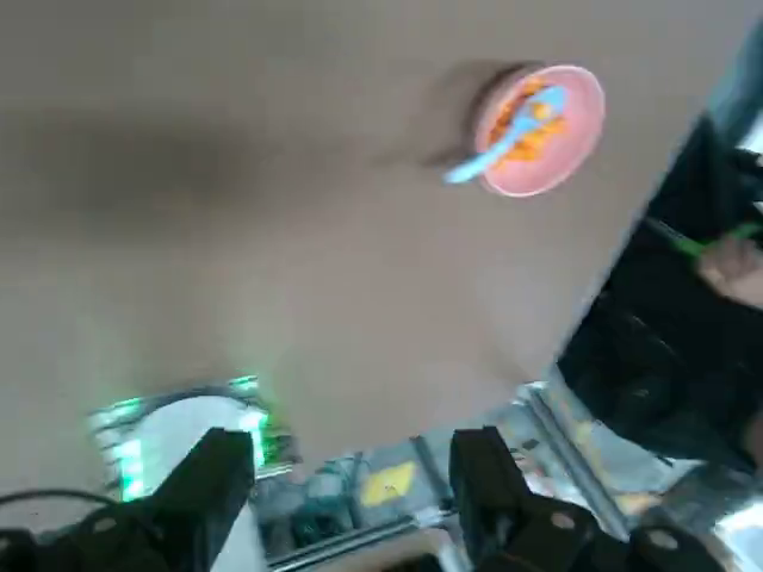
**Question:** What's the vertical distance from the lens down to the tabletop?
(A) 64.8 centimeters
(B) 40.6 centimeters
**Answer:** B

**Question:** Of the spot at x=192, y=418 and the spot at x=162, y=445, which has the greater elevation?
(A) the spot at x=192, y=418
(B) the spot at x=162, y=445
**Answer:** B

